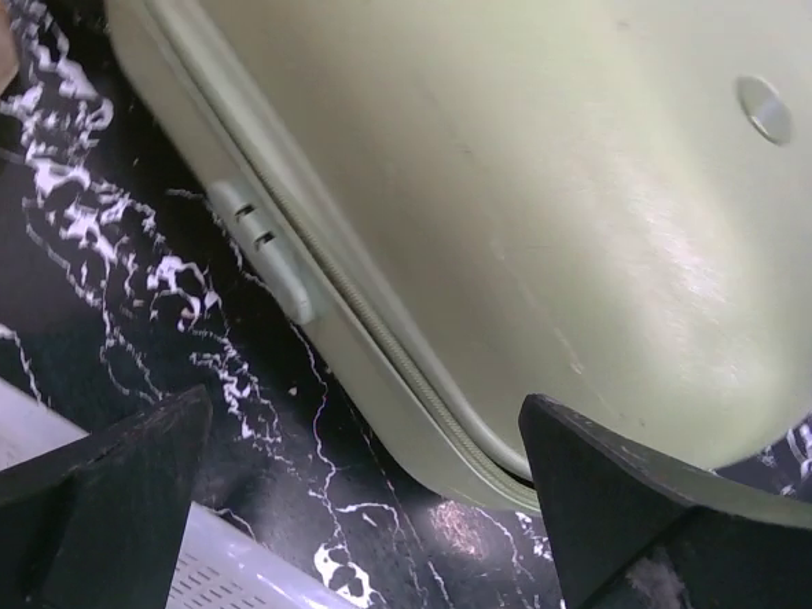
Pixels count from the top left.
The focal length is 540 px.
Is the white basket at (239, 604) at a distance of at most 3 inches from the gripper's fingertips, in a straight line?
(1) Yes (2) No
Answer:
(2) No
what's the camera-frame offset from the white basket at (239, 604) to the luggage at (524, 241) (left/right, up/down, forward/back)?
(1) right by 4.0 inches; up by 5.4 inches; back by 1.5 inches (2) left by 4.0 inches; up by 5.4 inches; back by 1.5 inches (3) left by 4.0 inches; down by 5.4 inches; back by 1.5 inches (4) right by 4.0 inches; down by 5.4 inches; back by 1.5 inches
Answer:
(1) right by 4.0 inches; up by 5.4 inches; back by 1.5 inches
